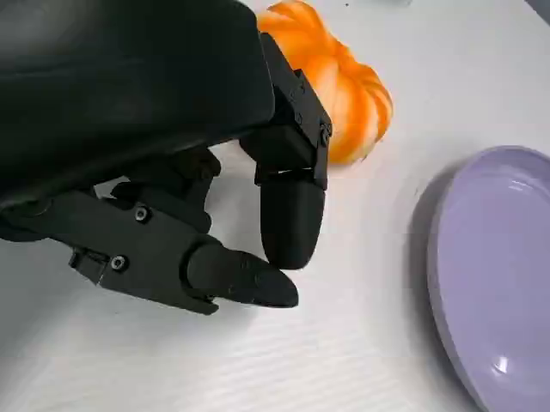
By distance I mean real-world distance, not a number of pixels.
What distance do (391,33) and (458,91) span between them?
70 millimetres

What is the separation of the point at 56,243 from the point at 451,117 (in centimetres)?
26.8

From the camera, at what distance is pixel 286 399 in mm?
167

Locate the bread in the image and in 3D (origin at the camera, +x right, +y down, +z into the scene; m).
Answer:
(344, 93), at (0.032, -0.057, 0.168)

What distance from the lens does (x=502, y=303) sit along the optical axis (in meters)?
0.23

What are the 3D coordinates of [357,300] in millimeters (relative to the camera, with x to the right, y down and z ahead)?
(44, 54, 193)

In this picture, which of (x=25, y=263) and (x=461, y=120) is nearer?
(x=25, y=263)

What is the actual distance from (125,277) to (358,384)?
0.15 metres

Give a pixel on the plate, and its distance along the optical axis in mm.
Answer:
(498, 274), 233 mm

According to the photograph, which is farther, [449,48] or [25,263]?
[449,48]

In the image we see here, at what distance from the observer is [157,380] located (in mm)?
151

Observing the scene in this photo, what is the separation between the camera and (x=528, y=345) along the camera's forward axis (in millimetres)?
225

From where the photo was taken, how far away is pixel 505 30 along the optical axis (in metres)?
0.31

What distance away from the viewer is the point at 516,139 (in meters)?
0.28

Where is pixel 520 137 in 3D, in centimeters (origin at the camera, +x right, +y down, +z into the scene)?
(20.2, -5.9, 28.0)

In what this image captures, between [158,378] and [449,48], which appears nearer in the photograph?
[158,378]

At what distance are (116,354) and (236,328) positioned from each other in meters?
0.06

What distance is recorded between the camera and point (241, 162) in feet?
0.62

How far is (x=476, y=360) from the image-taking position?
20.7 centimetres
